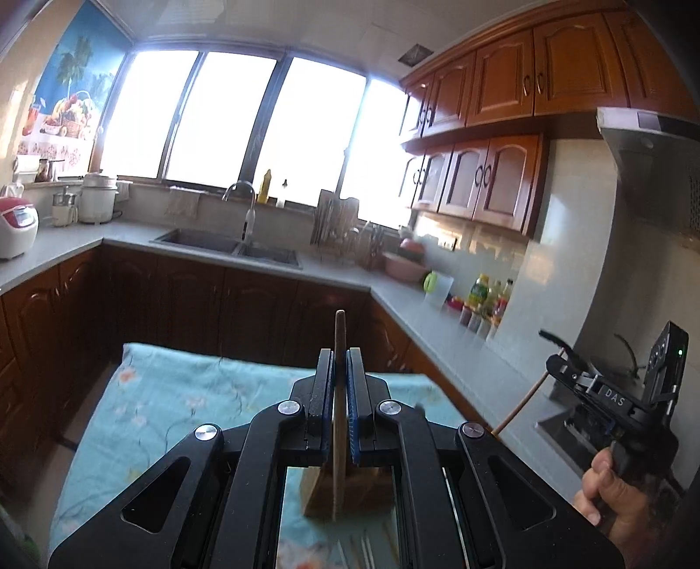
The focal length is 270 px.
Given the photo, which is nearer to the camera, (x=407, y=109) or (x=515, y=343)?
(x=515, y=343)

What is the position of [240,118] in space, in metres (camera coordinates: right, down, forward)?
(-0.680, -1.185, 1.547)

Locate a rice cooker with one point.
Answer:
(15, 225)

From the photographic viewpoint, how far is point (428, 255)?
1.820 meters

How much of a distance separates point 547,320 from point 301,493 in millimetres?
865

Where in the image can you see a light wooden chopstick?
(338, 420)

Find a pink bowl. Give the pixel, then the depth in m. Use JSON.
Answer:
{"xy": [405, 266], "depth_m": 1.646}

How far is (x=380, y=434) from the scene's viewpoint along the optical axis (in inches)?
2.98

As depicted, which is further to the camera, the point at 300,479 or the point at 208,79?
the point at 208,79

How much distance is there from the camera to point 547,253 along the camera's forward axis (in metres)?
0.721

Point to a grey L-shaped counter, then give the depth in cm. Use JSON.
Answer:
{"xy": [438, 333], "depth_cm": 95.4}

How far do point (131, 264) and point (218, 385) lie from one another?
0.972 m

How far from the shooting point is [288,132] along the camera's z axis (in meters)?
1.658

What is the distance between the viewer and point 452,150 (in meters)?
1.229

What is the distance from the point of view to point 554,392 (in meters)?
0.600

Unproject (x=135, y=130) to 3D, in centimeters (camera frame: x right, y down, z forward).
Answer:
(-150.3, -117.1, 132.9)

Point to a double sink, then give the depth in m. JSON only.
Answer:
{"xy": [228, 244], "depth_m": 1.440}

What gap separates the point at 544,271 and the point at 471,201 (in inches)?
19.39

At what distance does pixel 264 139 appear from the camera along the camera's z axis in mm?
1632

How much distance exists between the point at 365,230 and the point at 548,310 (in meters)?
1.184

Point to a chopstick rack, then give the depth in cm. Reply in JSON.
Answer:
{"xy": [372, 244], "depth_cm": 168.2}

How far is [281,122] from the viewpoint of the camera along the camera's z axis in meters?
1.623

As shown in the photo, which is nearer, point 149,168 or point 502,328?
point 502,328
